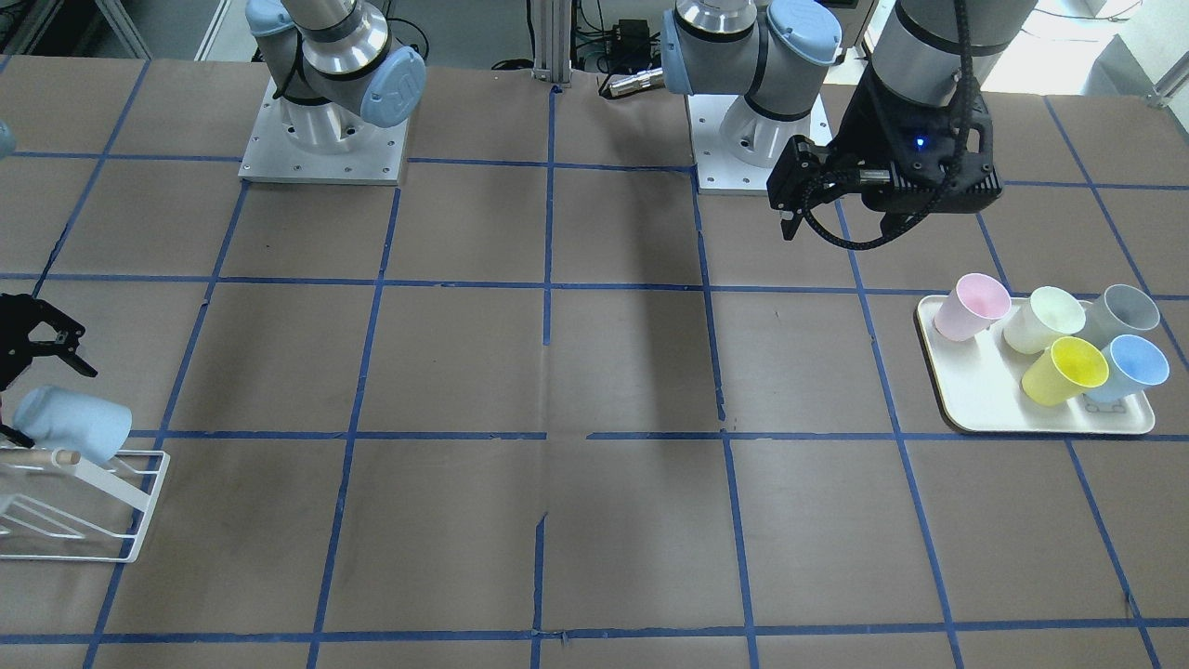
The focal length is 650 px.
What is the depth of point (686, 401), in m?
0.886
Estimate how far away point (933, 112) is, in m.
0.422
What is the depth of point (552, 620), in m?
0.740
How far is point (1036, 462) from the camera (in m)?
0.865
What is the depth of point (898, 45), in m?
0.409
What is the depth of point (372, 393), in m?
0.870
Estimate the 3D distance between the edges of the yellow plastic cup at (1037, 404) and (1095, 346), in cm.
10.6
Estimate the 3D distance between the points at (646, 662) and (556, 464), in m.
0.252
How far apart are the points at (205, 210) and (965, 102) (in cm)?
104.5
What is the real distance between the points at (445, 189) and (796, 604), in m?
0.791
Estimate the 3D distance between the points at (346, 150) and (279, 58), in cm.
17.5
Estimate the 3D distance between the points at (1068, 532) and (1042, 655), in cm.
16.4
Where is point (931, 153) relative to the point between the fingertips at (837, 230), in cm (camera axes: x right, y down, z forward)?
-0.4, -2.0, -17.2
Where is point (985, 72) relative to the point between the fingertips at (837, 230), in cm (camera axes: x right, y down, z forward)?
2.4, -6.8, -18.3
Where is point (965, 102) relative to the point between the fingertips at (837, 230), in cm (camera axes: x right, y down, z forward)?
-1.0, -3.5, -22.2
